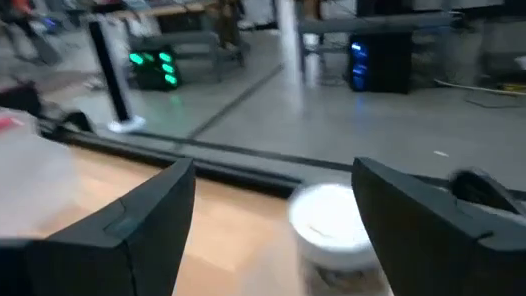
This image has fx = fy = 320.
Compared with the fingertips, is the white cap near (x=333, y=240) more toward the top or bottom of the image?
bottom
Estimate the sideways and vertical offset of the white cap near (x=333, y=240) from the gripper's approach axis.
right by 0.034 m, down by 0.054 m
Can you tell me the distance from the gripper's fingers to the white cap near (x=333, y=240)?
0.070 m
